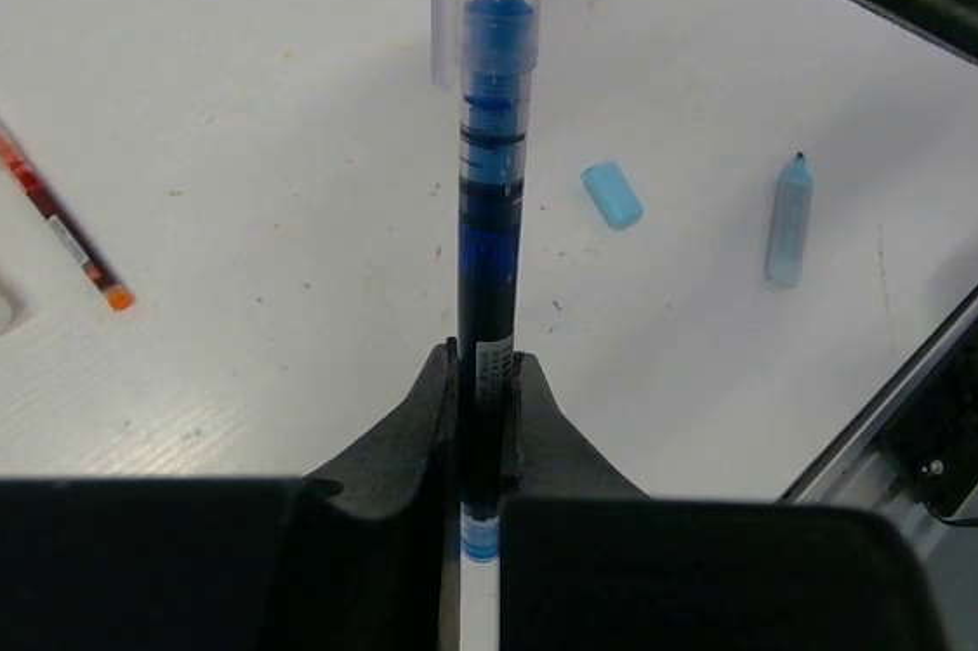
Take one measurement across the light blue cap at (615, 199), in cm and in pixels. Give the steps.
True size ≈ 4.5 cm
Edges: (594, 165), (631, 224)
Size in pixels = sqrt((631 - 594)^2 + (224 - 165)^2) = 70 px
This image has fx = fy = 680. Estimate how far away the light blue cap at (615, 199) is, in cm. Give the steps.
Distance = focal length * true size / size in pixels = 680 * 4.5 / 70 = 43.7 cm
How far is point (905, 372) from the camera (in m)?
0.479
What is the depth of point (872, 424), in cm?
45.4
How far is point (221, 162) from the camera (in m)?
0.383
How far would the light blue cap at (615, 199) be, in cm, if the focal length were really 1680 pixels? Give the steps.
Distance = focal length * true size / size in pixels = 1680 * 4.5 / 70 = 108.0 cm
